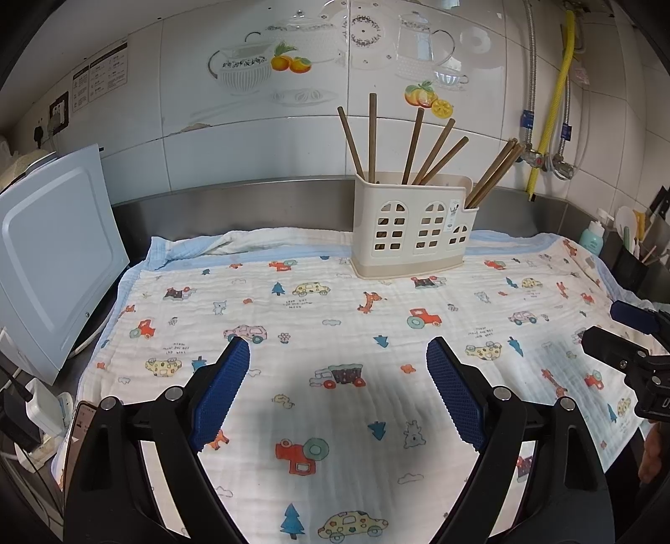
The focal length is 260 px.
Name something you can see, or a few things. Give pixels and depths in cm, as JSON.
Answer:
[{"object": "cloth", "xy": [335, 335], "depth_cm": 28.7}, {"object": "steel backsplash", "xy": [235, 201], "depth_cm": 40.9}, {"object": "holder", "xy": [413, 234], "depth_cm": 34.4}]

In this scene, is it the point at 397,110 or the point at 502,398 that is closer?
the point at 502,398

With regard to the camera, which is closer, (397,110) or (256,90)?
(256,90)

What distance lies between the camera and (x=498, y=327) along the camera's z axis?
29.0 centimetres

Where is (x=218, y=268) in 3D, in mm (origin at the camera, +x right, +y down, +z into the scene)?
(-192, -3, 385)

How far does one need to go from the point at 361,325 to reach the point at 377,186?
0.166 metres

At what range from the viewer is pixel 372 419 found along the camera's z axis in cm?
20.3

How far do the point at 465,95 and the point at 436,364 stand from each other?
1.629 ft

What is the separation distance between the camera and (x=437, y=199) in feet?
1.035

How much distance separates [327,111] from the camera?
1.207ft

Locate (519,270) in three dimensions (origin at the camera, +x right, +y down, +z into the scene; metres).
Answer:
(0.342, 0.000, 0.399)

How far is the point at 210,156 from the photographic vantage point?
38.0cm

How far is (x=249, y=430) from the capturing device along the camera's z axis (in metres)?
0.187

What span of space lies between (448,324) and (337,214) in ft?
0.862

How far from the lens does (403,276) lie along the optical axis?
38.0 centimetres

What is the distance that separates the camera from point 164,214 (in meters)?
0.395

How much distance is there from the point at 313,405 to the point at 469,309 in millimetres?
239

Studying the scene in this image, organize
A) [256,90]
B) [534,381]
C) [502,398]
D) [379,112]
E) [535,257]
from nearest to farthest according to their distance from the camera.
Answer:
[502,398], [534,381], [256,90], [379,112], [535,257]
